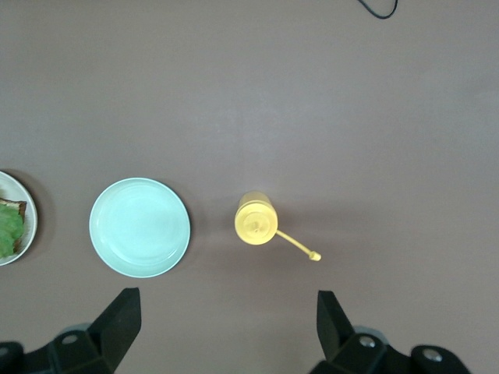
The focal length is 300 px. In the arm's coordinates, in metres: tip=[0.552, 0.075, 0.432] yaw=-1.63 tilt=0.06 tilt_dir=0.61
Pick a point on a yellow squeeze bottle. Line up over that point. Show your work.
Yellow squeeze bottle: pixel (255, 221)
Spot straight below the gripper: (249, 217)
Offset right in the picture ≈ 0.008 m
Offset up in the picture ≈ -0.006 m
Picture right, in the arm's axes = (cos(yaw), sin(yaw)) = (cos(-1.63), sin(-1.63)) = (-0.059, -0.998)
Picture up, in the arm's axes = (-sin(yaw), cos(yaw)) = (0.998, -0.059)
Move = offset right × picture right + offset up × picture up = 0.008 × (-0.059, -0.998) + (-0.006) × (0.998, -0.059) = (-0.006, -0.008) m
Goal = tip + move = (0.552, 0.075) + (-0.006, -0.008) = (0.546, 0.067) m
Length of the move = √((-0.006)² + (-0.008)²) = 0.010 m
Lined up already (within 0.02 m)? 0.010 < 0.02, so yes
